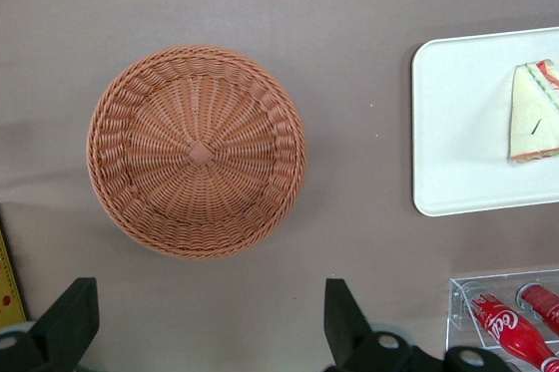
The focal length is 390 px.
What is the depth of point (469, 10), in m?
0.54
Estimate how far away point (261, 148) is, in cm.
56.1
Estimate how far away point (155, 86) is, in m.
0.53
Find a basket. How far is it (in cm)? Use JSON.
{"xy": [195, 150], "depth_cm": 56.1}
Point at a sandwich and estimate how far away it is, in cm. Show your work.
Location: (531, 117)
Opposite edges: (534, 62), (534, 160)
Span in the image = 160 - 62 = 98 px
True span ≈ 14.6 cm
Distance = focal length * true span / span in the image = 390 * 14.6 / 98 = 58.1 cm
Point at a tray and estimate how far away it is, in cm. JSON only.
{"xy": [460, 136], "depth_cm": 57.9}
